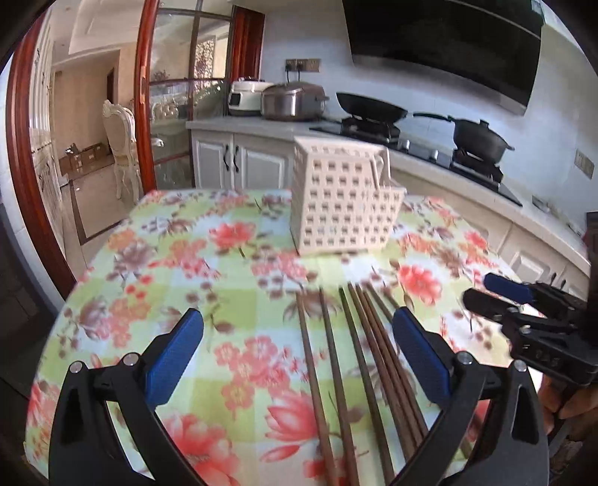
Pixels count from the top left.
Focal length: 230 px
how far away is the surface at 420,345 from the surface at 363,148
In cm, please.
About 30.6 centimetres apart.
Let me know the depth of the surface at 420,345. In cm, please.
Approximately 8.0 centimetres.
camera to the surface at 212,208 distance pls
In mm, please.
About 414 millimetres from the camera.
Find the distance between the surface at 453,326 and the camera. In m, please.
0.231 metres from the camera.
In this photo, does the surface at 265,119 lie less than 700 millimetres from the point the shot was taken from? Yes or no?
no
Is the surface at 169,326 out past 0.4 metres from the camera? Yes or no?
no
